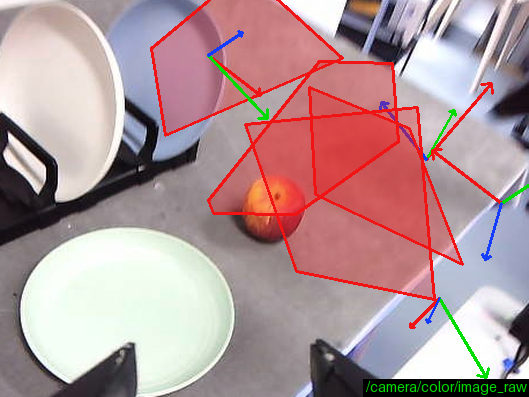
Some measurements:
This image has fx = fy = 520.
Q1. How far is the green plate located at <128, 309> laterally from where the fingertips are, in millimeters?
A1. left: 95 mm

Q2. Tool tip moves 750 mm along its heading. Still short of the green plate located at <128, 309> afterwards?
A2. no

